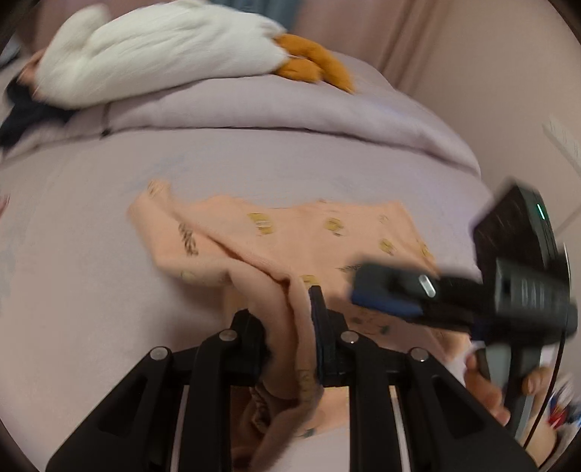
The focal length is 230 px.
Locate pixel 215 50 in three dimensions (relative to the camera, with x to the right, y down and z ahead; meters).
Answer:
(-0.125, -0.306, 0.272)

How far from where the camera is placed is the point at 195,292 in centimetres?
17.8

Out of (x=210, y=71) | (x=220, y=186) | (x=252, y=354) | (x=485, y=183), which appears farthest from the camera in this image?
(x=485, y=183)

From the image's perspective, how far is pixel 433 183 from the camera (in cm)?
42.6

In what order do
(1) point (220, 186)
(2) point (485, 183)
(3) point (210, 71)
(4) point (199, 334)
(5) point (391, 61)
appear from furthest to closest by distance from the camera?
1. (5) point (391, 61)
2. (2) point (485, 183)
3. (3) point (210, 71)
4. (1) point (220, 186)
5. (4) point (199, 334)

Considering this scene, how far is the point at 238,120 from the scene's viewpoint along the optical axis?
34.2cm

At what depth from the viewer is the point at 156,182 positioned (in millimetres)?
239

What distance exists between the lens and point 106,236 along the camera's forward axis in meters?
0.18

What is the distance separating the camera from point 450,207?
0.39 metres

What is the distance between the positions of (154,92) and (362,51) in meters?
1.11

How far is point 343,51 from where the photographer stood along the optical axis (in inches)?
33.96

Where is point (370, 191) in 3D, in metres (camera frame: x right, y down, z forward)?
(0.123, -0.068, 0.335)

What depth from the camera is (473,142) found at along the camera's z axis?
2.596 feet

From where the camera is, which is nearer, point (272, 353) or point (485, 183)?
point (272, 353)

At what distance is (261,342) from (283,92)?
406 mm

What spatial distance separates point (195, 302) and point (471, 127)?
4.198ft

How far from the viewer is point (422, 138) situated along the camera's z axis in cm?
46.0

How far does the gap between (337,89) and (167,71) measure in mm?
387

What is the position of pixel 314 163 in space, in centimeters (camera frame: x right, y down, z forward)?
(3.6, -11.1, 34.2)

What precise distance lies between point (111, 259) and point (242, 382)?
190 millimetres

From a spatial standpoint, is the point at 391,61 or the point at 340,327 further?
the point at 391,61

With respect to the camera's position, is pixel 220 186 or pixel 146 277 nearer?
pixel 146 277
